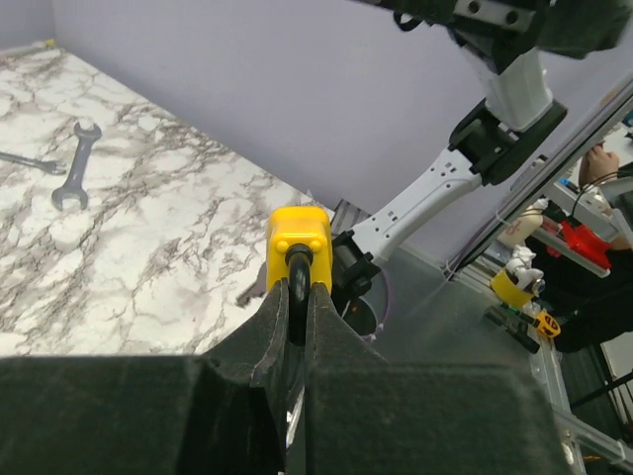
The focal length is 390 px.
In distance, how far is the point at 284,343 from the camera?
0.286 ft

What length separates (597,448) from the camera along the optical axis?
708 mm

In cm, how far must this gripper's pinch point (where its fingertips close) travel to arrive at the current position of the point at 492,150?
45.5

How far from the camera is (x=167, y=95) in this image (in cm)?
87.6

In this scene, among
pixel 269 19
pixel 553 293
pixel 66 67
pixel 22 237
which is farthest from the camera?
pixel 553 293

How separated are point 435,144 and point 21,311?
0.725m

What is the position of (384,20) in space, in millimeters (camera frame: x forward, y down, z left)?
(672, -388, -114)

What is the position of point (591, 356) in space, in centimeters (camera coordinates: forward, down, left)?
(241.8, 72.2, -172.3)

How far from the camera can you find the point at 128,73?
87.3 centimetres

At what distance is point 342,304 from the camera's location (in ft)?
2.085

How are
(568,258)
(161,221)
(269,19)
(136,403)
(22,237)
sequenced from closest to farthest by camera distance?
(136,403) < (22,237) < (161,221) < (269,19) < (568,258)

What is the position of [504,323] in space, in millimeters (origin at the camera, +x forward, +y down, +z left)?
(847, 178, -409)

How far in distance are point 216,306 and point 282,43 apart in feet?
1.688

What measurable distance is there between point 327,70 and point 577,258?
106.2 centimetres

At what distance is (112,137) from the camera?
72.9 centimetres

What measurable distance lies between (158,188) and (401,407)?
73.1cm

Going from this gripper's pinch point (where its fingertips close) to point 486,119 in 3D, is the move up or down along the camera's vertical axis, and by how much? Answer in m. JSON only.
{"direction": "up", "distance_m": 0.184}

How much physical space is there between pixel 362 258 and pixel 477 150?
8.49 inches

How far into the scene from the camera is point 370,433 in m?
0.031

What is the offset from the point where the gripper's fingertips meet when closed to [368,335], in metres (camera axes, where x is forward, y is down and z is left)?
(0.522, 0.143, -0.092)

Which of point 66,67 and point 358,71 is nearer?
point 358,71

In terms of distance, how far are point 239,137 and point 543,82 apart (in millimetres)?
634

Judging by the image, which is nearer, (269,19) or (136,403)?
(136,403)

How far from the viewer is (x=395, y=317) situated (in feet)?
2.413

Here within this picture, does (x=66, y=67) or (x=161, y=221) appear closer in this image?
(x=161, y=221)

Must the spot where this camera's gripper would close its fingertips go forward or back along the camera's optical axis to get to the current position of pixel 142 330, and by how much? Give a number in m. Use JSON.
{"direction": "forward", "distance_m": 0.361}

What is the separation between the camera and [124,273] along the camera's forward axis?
552 millimetres
